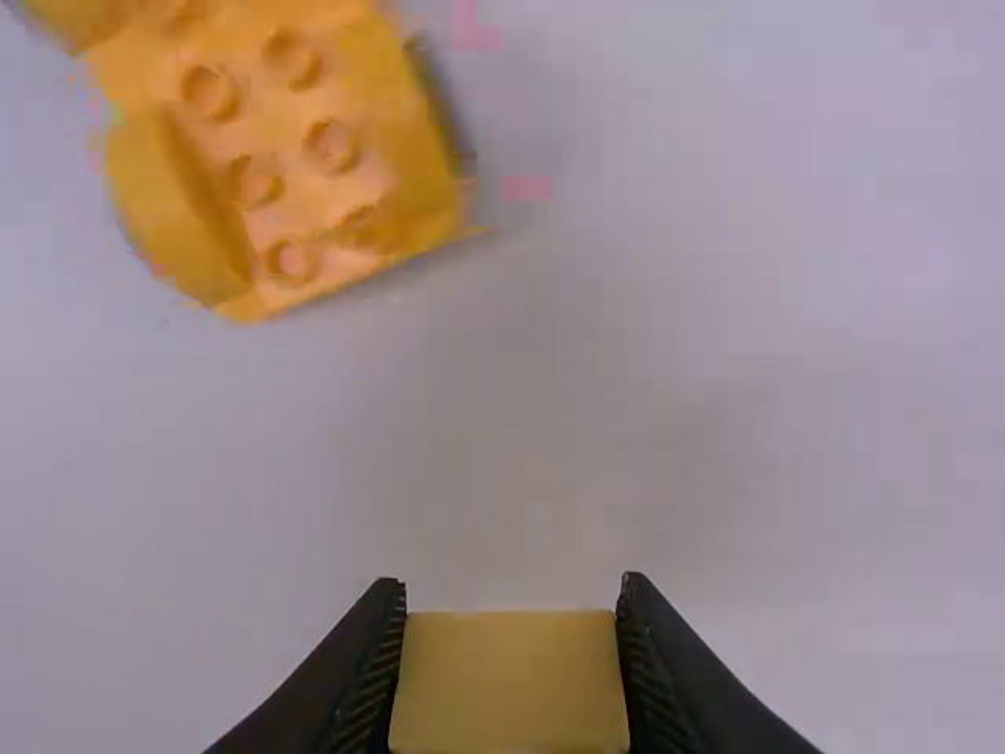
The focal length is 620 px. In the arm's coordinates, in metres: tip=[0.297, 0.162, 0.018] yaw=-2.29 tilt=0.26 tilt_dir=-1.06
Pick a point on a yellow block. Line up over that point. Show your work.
Yellow block: pixel (507, 682)
Going straight down, the gripper lands at: (508, 610)
Offset right in the image ≈ -0.002 m
Offset up in the image ≈ -0.003 m
Image right, in the arm's axes = (cos(yaw), sin(yaw)) = (cos(-2.29), sin(-2.29)) = (-0.659, -0.752)
Image up, in the arm's axes = (-sin(yaw), cos(yaw)) = (0.752, -0.659)
Move = offset right · image right + offset up · image up = -0.002 · (-0.659, -0.752) + (-0.003) · (0.752, -0.659) = (-0.001, 0.003) m
New position = tip + move = (0.297, 0.162) + (-0.001, 0.003) = (0.296, 0.165) m
Distance to move = √((-0.001)² + 0.003²) = 0.003 m
Lined up before the move (within 0.02 m)? 0.003 < 0.02, so yes
